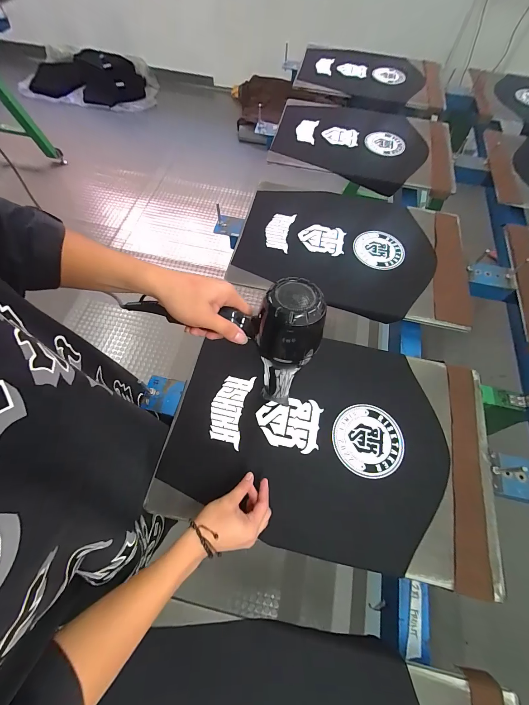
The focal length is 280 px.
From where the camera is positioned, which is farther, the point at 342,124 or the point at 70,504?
the point at 342,124

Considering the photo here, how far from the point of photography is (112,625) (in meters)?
0.295

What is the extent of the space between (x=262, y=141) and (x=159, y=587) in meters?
2.713

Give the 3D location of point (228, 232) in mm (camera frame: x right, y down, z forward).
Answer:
(-101, -330, 768)

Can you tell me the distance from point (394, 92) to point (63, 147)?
7.411ft

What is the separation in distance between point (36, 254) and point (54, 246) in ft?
0.064

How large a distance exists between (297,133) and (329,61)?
22.12 inches

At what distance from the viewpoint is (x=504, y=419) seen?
2.450ft

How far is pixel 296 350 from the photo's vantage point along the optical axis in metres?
0.397

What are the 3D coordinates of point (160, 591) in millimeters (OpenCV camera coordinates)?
(-128, 294, 329)

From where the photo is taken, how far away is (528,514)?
1090 mm

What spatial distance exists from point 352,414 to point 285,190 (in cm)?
70.2

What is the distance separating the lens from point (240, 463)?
0.554m

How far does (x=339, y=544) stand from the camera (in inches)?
18.29

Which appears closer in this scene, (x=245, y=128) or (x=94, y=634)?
(x=94, y=634)

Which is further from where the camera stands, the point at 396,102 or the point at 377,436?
the point at 396,102

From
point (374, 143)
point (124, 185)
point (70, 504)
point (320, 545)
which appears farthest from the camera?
point (124, 185)

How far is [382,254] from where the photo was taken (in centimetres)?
74.5

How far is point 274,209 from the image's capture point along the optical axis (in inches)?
31.32

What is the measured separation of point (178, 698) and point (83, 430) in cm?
44.1

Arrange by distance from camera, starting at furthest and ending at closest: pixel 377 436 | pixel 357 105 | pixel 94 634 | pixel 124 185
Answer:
1. pixel 124 185
2. pixel 357 105
3. pixel 377 436
4. pixel 94 634

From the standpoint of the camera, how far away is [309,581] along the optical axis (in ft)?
3.529

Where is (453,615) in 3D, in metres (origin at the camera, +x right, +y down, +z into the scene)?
(0.726, 1.015, 1.045)
